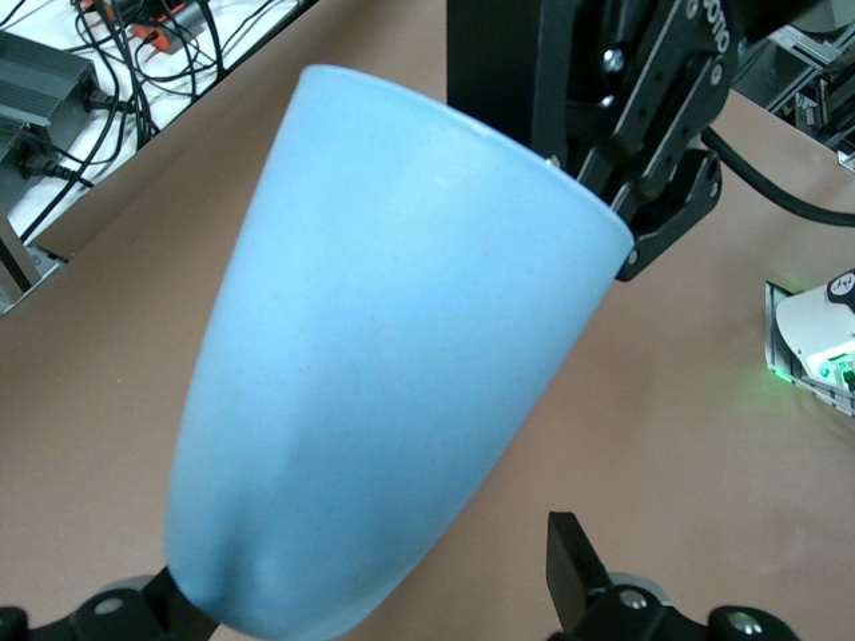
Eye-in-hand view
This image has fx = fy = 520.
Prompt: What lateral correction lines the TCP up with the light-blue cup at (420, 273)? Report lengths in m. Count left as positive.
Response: -0.009

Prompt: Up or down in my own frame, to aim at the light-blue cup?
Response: up

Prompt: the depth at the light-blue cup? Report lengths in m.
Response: 0.075

